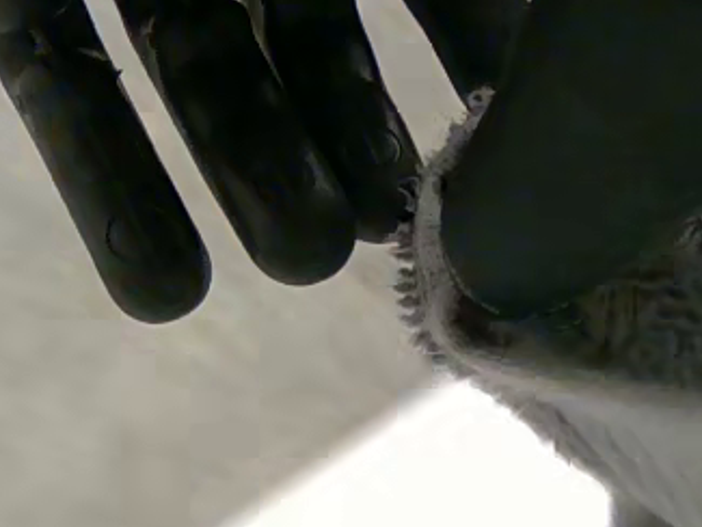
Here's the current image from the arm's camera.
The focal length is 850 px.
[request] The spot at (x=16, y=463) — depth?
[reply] 62.2 cm
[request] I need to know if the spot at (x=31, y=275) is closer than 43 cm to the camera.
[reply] no
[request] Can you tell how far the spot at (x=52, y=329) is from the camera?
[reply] 62.6 cm
